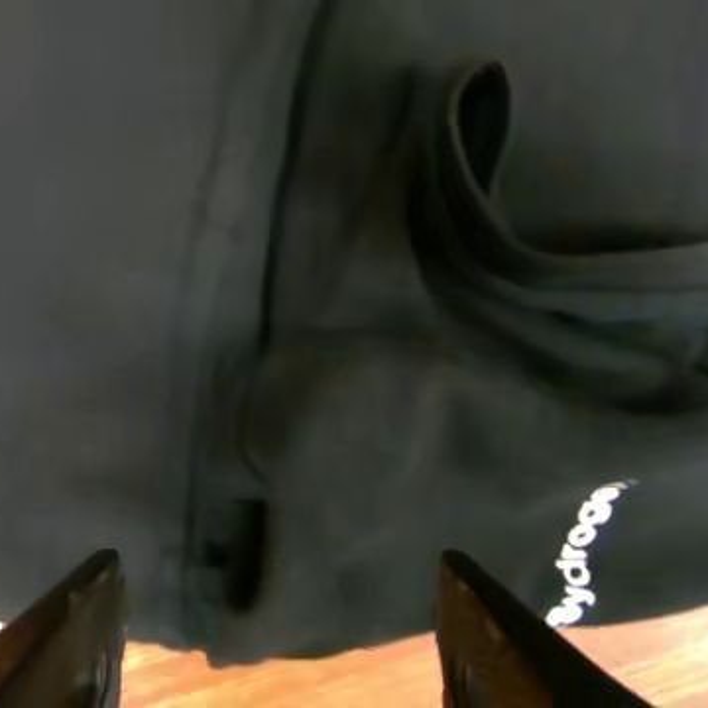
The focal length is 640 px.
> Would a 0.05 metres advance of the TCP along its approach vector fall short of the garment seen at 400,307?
yes
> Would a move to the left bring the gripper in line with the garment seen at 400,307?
no
